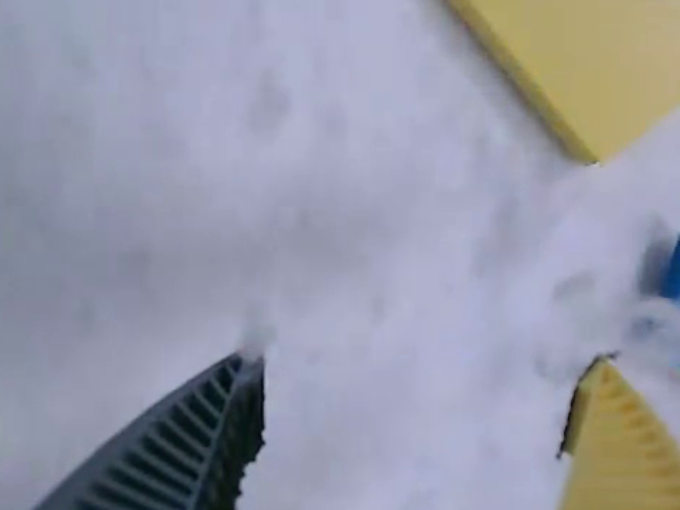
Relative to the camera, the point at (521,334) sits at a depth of 17 cm.
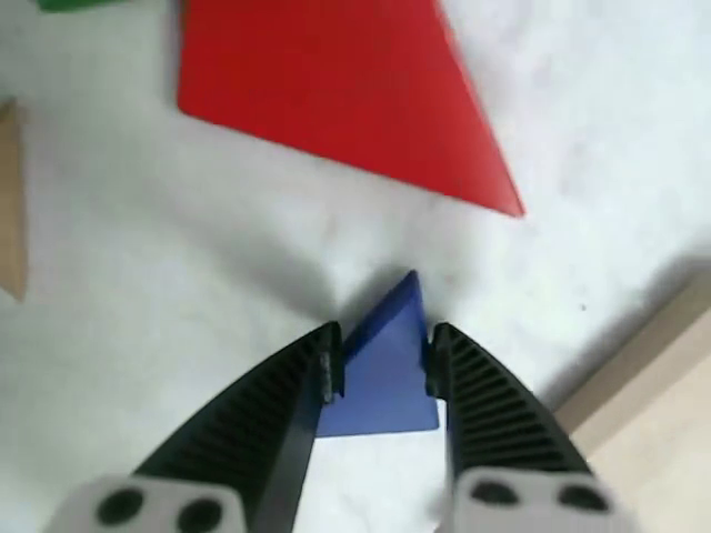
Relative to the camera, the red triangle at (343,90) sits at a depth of 10 cm.
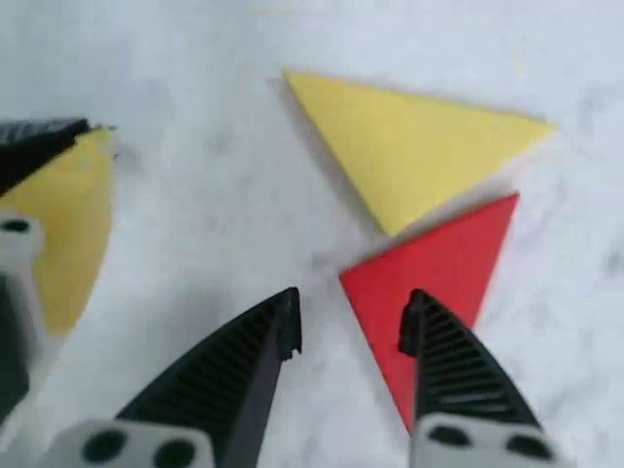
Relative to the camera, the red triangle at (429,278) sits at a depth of 17 cm.
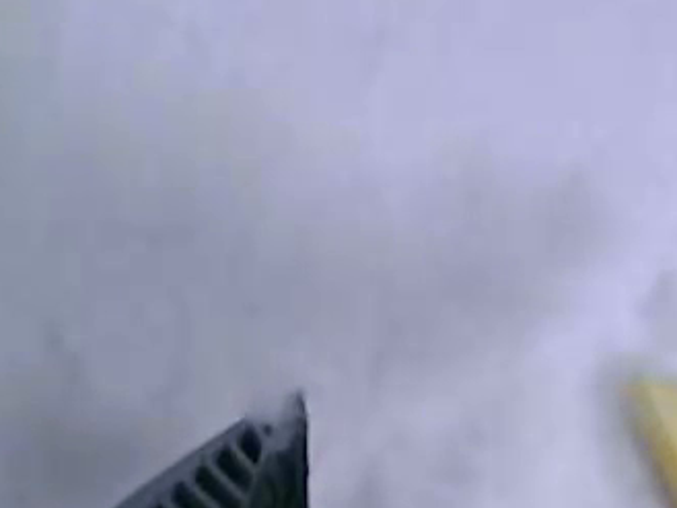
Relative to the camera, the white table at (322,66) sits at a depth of 14 cm.
